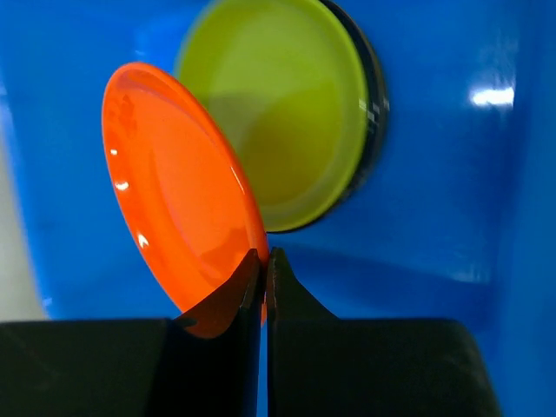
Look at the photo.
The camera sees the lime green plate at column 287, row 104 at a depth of 0.22 m.
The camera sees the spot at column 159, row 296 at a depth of 0.33 m.
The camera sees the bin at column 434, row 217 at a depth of 0.23 m.
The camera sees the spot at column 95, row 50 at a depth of 0.30 m.
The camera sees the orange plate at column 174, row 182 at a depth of 0.19 m.
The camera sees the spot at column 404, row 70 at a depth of 0.22 m.
